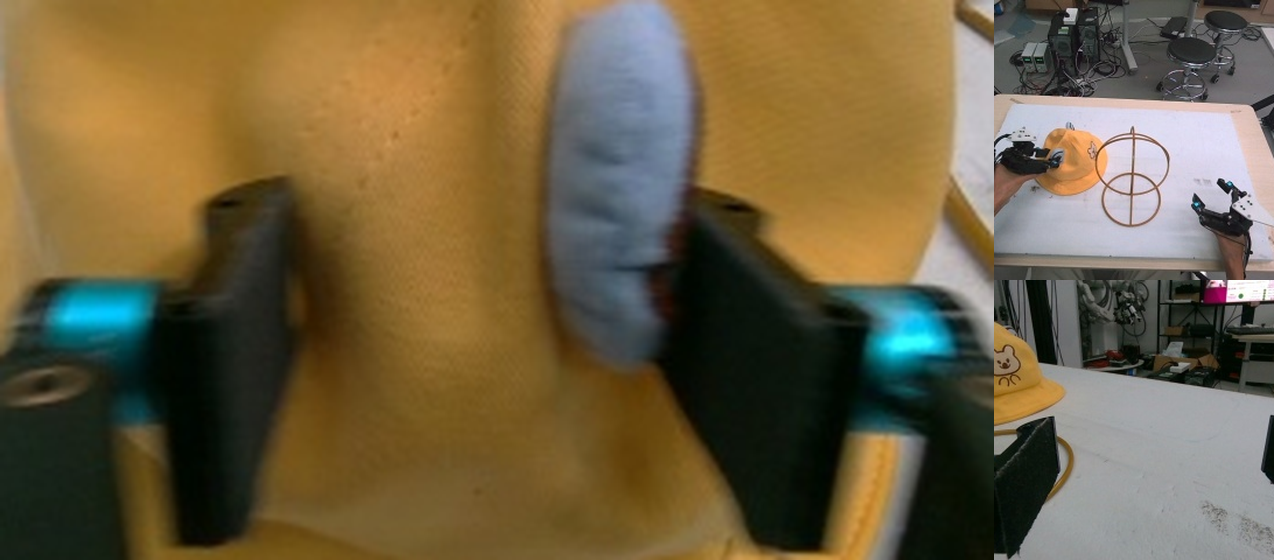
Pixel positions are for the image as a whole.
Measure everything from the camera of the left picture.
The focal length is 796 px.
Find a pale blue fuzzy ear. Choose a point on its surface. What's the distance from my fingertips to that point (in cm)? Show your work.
Where the fingertips would meet: at (462, 257), depth ≈ 11.4 cm
Pale blue fuzzy ear: at (619, 177), depth ≈ 8.0 cm
Forward = object depth - fingertip depth = 8.0 - 11.4 = -3.4 cm
Right of the fingertips ≈ 1.3 cm
Down from the fingertips ≈ -1.0 cm
Total distance = sqrt(forward^2 + right^2 + down^2) = sqrt((-3.4)^2 + 1.3^2 + (-1.0)^2) = 3.8 cm
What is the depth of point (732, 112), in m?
0.10
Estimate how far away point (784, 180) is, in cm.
10.0
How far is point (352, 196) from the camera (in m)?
0.09
